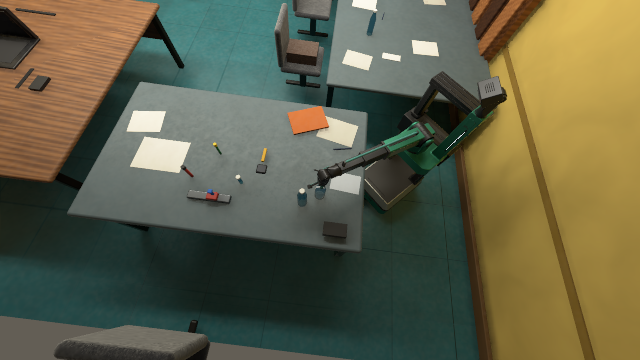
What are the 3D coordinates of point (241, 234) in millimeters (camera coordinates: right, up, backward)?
(-527, -366, -1615)

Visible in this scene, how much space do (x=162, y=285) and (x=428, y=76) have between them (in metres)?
3.088

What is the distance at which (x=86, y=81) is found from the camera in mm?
2007

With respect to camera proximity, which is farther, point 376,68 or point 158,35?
point 158,35

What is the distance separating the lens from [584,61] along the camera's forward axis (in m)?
1.558

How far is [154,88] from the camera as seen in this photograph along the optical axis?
204.7 cm

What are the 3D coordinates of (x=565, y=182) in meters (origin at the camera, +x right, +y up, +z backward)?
(1.608, -0.016, -1.576)

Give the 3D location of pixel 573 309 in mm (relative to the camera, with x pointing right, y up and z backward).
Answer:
(1500, -766, -1424)

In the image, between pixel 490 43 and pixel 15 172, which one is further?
pixel 490 43

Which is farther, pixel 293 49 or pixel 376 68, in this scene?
pixel 293 49

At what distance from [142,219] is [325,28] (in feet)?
11.224

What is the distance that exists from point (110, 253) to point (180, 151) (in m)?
1.267

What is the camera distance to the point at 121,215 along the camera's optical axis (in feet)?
5.298

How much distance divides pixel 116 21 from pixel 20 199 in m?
1.945

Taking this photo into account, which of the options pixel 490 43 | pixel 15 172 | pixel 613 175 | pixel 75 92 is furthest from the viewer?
pixel 490 43

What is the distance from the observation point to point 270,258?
2.246 metres

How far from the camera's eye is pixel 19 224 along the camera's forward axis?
7.308 ft

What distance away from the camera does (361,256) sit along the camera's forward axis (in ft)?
7.561

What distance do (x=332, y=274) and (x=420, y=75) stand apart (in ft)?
6.749

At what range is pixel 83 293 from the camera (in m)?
2.043

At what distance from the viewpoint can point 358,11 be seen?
262.6 centimetres

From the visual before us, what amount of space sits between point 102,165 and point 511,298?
10.603 ft

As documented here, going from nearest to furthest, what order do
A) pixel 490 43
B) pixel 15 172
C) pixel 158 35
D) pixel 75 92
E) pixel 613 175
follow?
pixel 613 175 < pixel 15 172 < pixel 75 92 < pixel 490 43 < pixel 158 35
